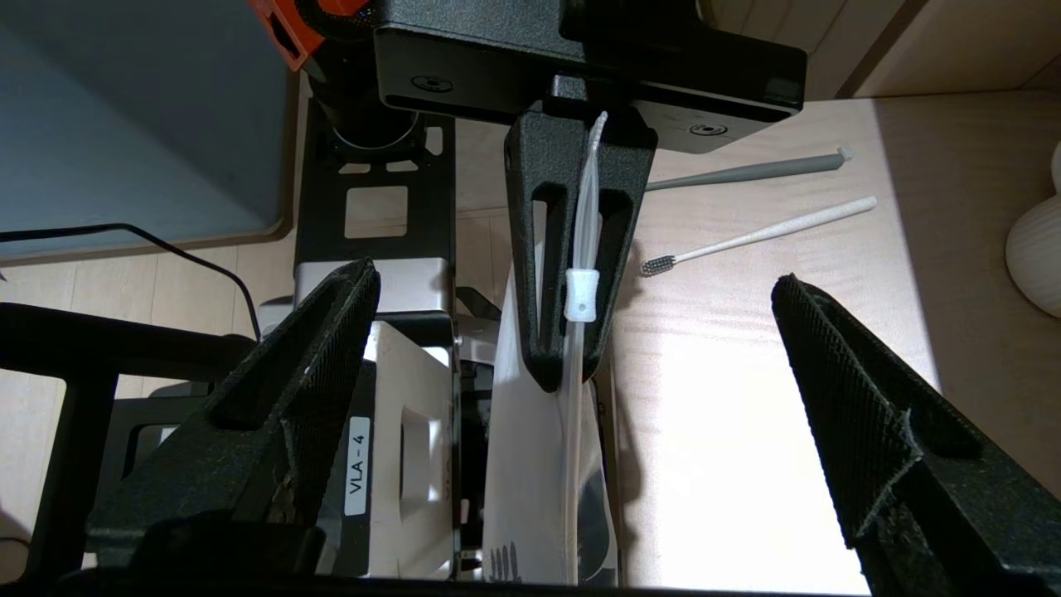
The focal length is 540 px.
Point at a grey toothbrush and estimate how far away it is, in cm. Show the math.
Position in the image: (845, 210)
Edge pixels: (641, 270), (876, 200)
Apparent size = √((876 − 641)² + (270 − 200)²) = 245 px
Actual size ≈ 18.6 cm
Distance = focal length × actual size / apparent size = 540 × 18.6 / 245 = 41.0 cm
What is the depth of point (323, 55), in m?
0.43
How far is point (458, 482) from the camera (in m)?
0.49
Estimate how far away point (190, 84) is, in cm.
102.0
